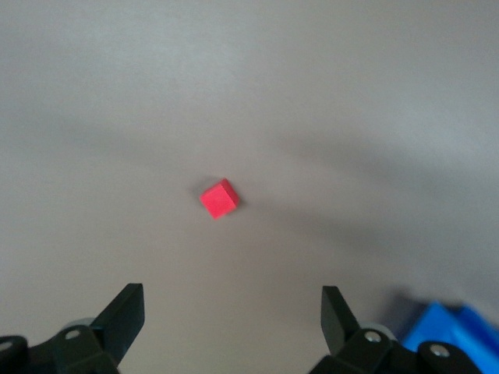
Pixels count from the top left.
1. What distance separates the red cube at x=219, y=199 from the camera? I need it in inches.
14.8 inches.
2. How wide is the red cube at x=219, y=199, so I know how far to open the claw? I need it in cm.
4.3 centimeters.
